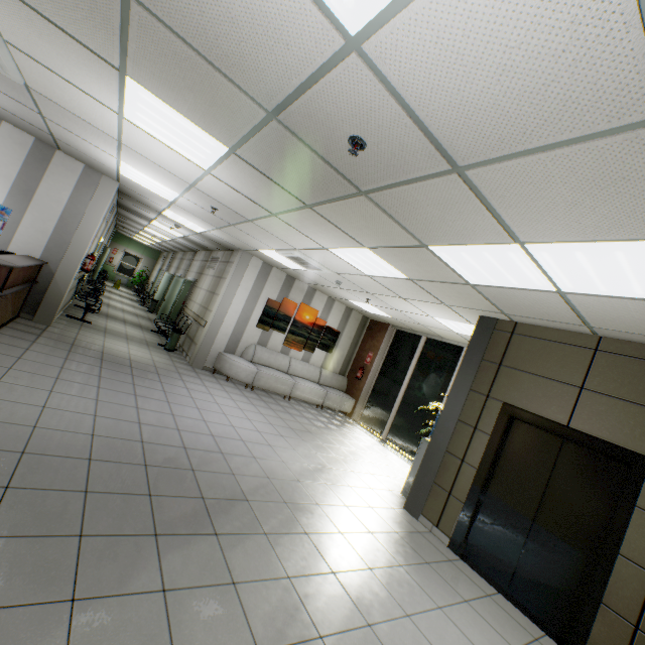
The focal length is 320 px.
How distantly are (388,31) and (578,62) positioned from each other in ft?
2.60

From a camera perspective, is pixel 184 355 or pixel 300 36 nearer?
pixel 300 36

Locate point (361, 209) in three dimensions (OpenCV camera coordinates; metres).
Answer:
(0.40, -1.16, 3.30)

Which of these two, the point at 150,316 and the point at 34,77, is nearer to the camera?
the point at 34,77

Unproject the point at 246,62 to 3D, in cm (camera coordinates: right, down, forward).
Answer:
(-47, -161, 200)

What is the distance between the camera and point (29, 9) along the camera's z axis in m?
2.38

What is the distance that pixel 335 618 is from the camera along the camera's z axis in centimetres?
245

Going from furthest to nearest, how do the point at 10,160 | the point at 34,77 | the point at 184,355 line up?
the point at 184,355
the point at 10,160
the point at 34,77

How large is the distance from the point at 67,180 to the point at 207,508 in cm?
690

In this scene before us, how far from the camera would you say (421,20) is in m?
1.36

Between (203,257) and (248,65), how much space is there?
10.8m

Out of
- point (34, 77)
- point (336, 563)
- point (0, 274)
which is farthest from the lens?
point (0, 274)

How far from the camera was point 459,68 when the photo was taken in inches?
58.5

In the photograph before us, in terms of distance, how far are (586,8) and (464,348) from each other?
7.93 metres

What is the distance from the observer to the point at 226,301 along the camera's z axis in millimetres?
8461

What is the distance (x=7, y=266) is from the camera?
4184mm

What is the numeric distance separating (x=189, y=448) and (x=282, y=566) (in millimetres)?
1931

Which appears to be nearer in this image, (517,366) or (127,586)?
(127,586)

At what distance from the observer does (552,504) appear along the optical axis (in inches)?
150

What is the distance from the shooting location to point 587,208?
200 cm

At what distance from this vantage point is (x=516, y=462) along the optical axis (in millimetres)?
4242

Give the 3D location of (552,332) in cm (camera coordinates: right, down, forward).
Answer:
(312, 13, 436)

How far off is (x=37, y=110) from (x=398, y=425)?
9622 millimetres
